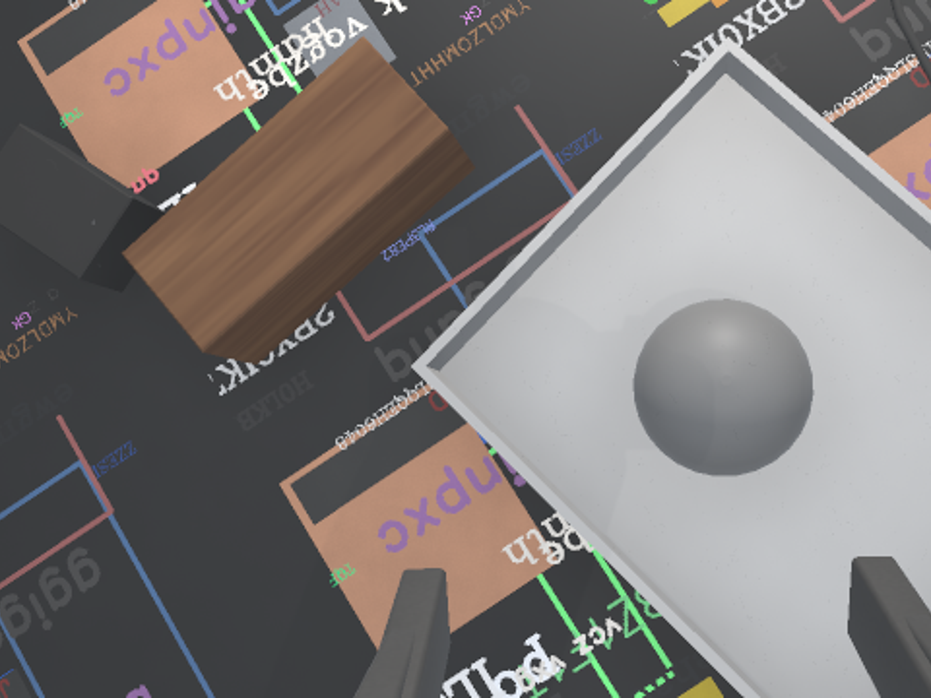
1. How far do I need to slide sideways to line up with the tray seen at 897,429? In inches, please. Reply in plain English.
The left-right offset of the tray with respect to the end effector is 4.8 inches right.
2. Along the approach direction, how far must the gripper still advance to reach the block seen at 299,208? In inches, please. Reply in plain English.
Along the gripper's pointing direction, the block seen at 299,208 lies ahead of the fingertips by 10.4 inches.
3. left/right distance from the fingertips to the ball
In inches, please. Reply in plain English.
Compared with the fingertips, the ball sits off to the side by 1.7 inches right.
4. Can you tell me the distance from the gripper's fingers to the spot at 858,514? In inches, please. Reply in plain English.
The distance from the fingertips to the spot at 858,514 is 11.1 inches.
5. The block seen at 299,208: lateral and vertical shift needed to align the TCP? In inches, please. Reply in plain English.
Aiming the tool tip at the block seen at 299,208 without moving forward requires 4.4 inches left and 0.7 inches up.
6. What's the remaining forward stroke to the ball? In inches, please. Reply in plain English.
The forward offset of the ball from the gripper's fingertips along the approach axis is 8.0 inches.
